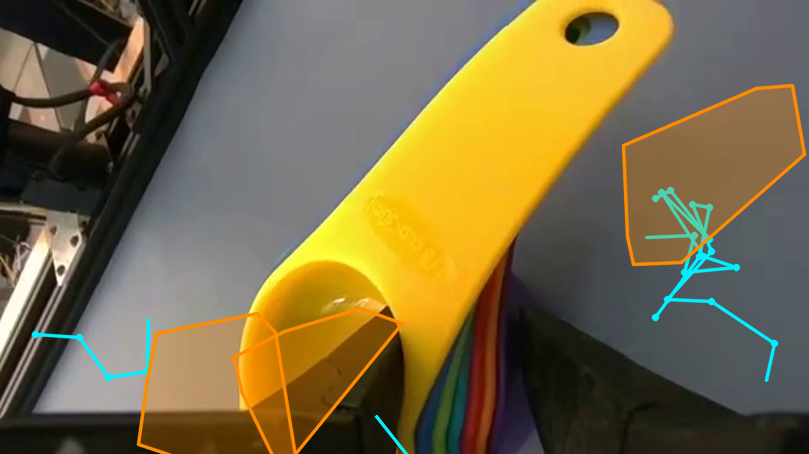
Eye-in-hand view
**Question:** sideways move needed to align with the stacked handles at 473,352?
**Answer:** Right 0.1 centimetres.

